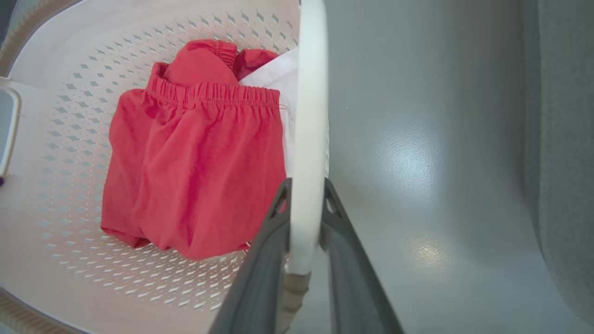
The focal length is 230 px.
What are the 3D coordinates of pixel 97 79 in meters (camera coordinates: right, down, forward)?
(-0.210, -0.091, 0.230)

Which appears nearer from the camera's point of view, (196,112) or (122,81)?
(196,112)

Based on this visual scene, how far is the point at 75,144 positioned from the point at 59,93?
5.5 centimetres

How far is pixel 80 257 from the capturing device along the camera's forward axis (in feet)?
0.693

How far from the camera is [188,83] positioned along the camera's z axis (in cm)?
20.4

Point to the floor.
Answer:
(408, 157)

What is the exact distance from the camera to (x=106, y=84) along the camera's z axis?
237mm

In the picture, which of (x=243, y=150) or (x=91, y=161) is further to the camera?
(x=91, y=161)

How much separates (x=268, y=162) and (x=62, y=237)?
0.231 metres

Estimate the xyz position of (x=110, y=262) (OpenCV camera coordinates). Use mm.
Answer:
(-179, 93, 210)

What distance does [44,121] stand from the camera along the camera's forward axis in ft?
0.720

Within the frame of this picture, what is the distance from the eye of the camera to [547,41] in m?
0.152

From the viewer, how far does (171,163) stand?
0.193 m

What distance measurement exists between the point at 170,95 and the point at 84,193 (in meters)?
0.163

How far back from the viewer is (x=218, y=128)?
197mm

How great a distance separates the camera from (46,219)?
0.220 metres

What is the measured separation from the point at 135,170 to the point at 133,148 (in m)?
0.022

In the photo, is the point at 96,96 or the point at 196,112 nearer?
the point at 196,112
